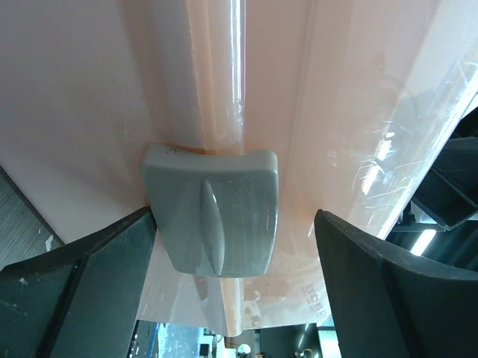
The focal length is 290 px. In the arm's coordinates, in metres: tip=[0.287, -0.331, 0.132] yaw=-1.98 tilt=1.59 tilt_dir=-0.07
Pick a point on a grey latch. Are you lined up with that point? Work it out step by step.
Grey latch: pixel (214, 203)
Spot straight below the gripper: (234, 213)
Gap right in the picture ≈ -0.018 m
Gap up in the picture ≈ -0.016 m (measured in the arm's xy plane; from this camera angle, the point appears above the landing spot)
Picture right, in the arm's axes = (cos(yaw), sin(yaw)) = (cos(-1.98), sin(-1.98)) = (-0.398, -0.917)
Picture up, in the arm's axes = (-sin(yaw), cos(yaw)) = (0.917, -0.398)
Move = gap right × picture right + gap up × picture up = -0.018 × (-0.398, -0.917) + (-0.016) × (0.917, -0.398) = (-0.008, 0.023) m
Target = tip + move = (0.287, -0.331) + (-0.008, 0.023) = (0.279, -0.308) m
Length of the move = √((-0.008)² + 0.023²) = 0.024 m
Lined up (within 0.02 m)? 0.024 ≥ 0.02, so no
